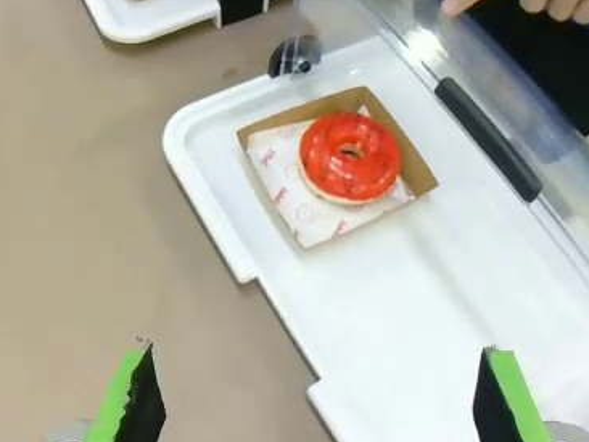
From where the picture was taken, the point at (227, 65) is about 60 cm away.
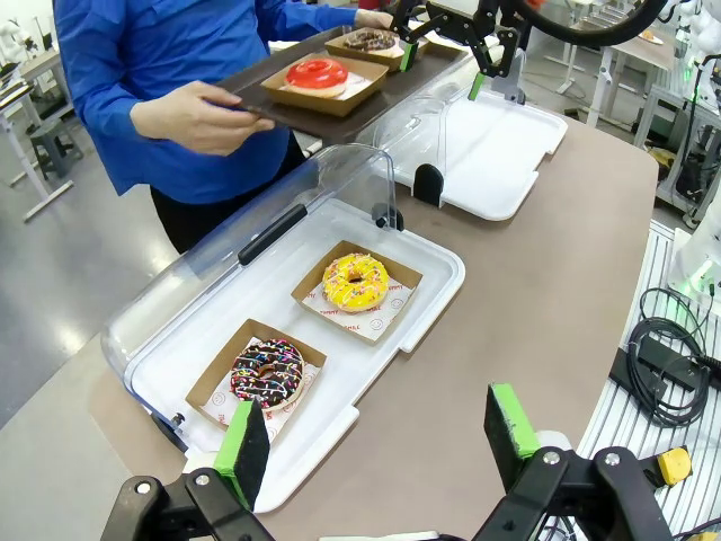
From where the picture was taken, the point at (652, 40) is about 161 cm away.
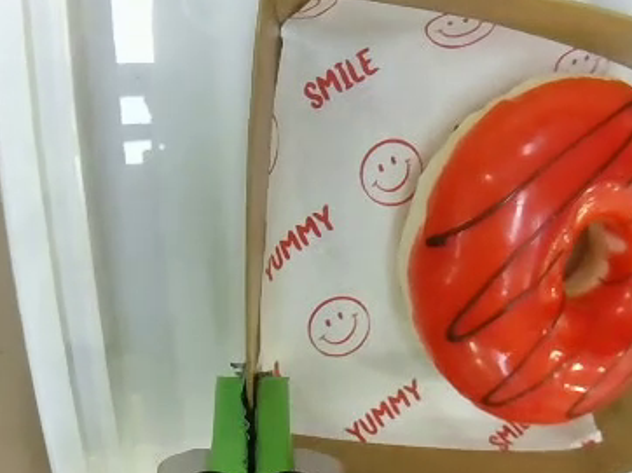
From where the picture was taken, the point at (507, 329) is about 15 cm away.
